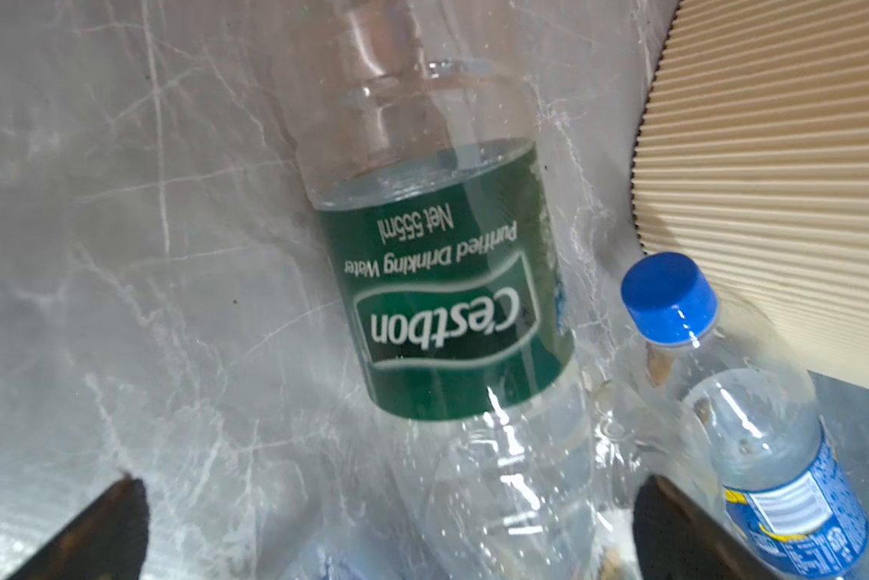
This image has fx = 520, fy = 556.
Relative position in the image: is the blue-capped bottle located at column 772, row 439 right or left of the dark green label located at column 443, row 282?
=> right
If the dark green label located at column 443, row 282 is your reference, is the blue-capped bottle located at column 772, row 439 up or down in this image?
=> down
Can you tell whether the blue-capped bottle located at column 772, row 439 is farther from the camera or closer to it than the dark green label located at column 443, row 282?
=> farther
